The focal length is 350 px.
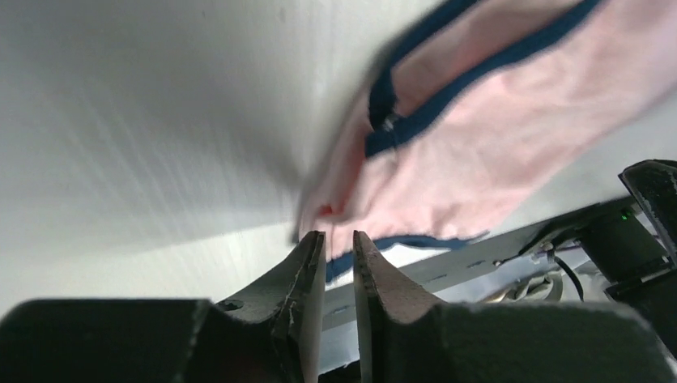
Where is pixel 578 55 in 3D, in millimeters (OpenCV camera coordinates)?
(96, -54, 137)

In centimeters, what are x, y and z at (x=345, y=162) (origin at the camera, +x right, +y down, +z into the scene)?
(0.2, -1.1, 13.5)

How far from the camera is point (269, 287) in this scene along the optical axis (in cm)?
8.4

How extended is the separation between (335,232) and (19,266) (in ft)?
0.396

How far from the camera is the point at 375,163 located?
13.2cm

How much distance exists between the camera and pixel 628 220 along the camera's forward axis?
37.3 cm

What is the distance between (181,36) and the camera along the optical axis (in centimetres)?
8.0

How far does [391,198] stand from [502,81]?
0.066 m

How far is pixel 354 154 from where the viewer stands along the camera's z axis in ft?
0.434

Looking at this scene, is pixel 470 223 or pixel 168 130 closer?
pixel 168 130

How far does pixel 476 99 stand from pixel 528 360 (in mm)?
124

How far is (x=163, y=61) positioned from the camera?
0.275 ft

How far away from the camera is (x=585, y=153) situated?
0.731 ft

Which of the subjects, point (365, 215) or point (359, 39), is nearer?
point (359, 39)

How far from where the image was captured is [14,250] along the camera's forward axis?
4.56 inches

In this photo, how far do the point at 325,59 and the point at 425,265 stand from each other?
246 millimetres

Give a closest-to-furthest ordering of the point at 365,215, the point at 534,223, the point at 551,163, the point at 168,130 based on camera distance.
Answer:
the point at 168,130
the point at 365,215
the point at 551,163
the point at 534,223

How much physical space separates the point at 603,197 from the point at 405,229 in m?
0.262

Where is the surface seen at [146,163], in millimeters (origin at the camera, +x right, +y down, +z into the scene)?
(-59, -9, 106)

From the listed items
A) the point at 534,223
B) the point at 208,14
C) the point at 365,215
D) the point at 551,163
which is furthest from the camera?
the point at 534,223

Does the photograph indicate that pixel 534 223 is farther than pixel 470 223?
Yes

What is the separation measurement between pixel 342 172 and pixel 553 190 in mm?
207

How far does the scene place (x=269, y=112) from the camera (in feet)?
0.352
